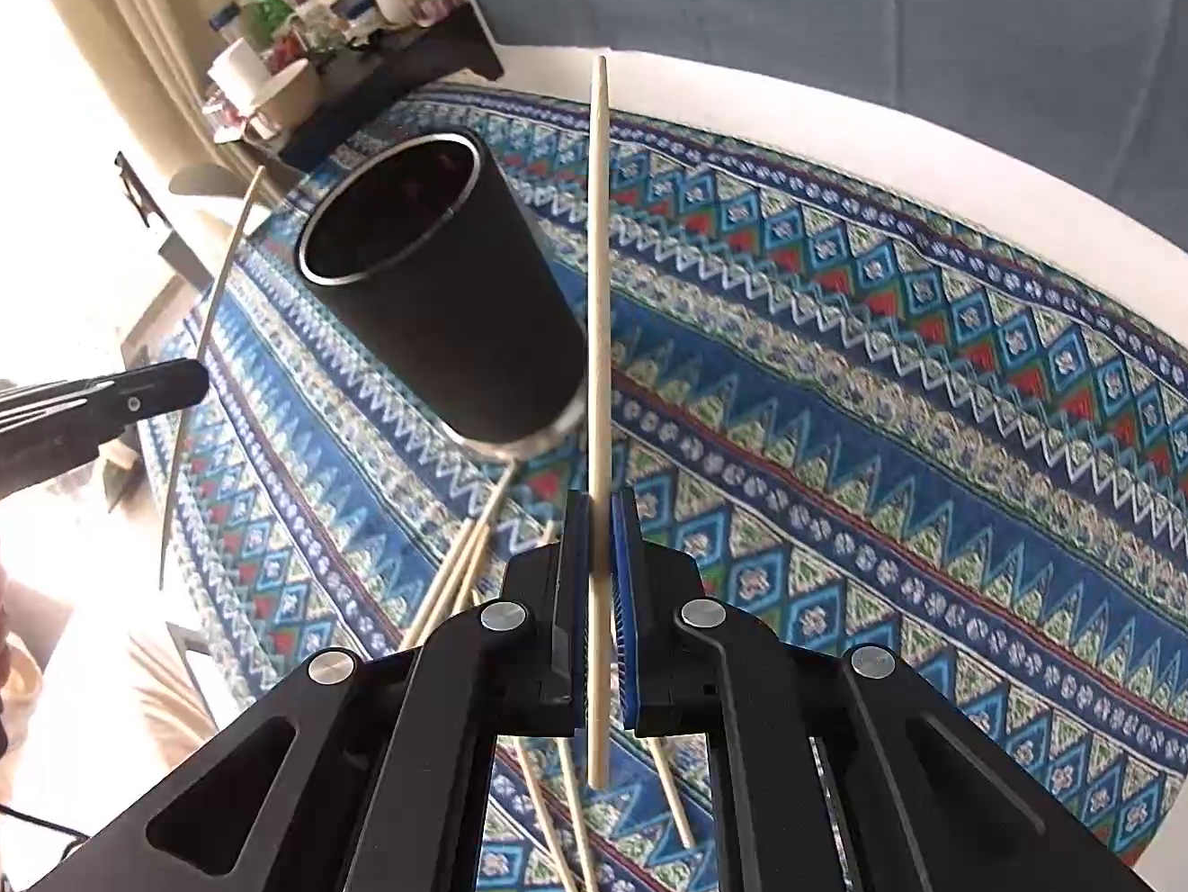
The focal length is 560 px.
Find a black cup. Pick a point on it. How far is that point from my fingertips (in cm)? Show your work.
Where the fingertips would meet: at (591, 523), depth ≈ 12.9 cm
Black cup: at (421, 252), depth ≈ 21.0 cm
Ahead = object depth - fingertip depth = 21.0 - 12.9 = 8.1 cm
Right of the fingertips ≈ -6.6 cm
Down from the fingertips ≈ -8.3 cm
Distance = √(ahead² + right² + down²) = √(8.1² + (-6.6)² + (-8.3)²) = 13.3 cm
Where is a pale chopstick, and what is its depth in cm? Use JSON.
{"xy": [531, 780], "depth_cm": 22.7}
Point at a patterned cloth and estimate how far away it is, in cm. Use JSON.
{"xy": [901, 436], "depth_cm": 26.9}
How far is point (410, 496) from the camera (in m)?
0.342
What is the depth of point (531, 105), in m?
0.546
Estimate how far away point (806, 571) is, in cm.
25.1
